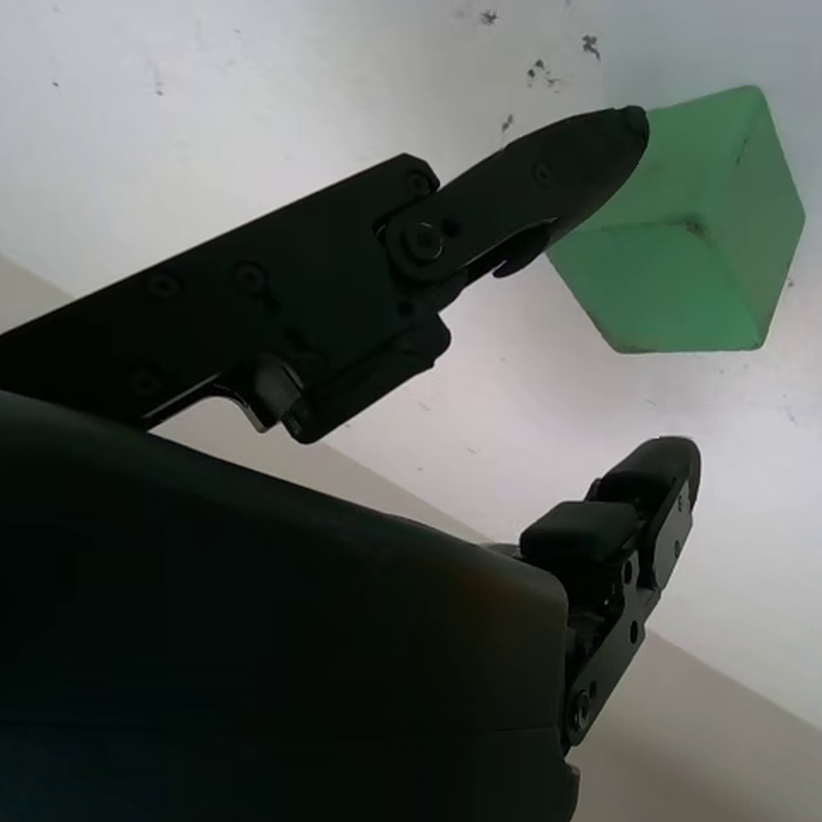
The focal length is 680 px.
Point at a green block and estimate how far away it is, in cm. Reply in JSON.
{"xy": [679, 266], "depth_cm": 16.4}
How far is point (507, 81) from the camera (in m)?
0.20
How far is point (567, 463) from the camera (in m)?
0.44
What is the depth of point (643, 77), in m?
0.18
